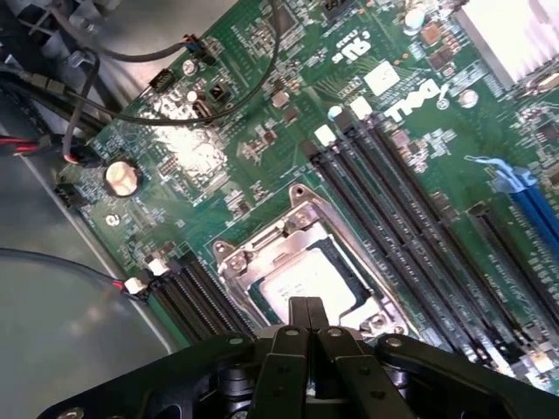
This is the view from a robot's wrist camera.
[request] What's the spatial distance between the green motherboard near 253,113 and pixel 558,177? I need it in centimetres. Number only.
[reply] 15.1
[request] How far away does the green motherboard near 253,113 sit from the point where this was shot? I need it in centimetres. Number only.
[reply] 18.2
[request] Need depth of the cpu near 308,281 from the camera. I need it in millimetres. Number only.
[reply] 185
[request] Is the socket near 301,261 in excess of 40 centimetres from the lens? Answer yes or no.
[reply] no
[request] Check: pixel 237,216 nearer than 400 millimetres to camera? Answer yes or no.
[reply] yes
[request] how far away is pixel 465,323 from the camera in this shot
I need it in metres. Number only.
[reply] 0.178
